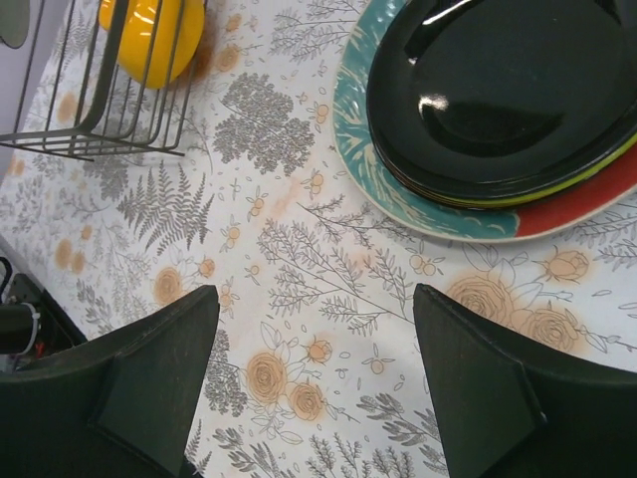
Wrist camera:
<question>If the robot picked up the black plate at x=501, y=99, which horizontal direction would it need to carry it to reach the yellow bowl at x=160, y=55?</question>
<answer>left</answer>
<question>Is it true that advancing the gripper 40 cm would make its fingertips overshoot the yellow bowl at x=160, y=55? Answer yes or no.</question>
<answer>Yes</answer>
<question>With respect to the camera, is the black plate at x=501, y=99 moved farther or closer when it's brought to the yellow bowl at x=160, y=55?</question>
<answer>farther</answer>
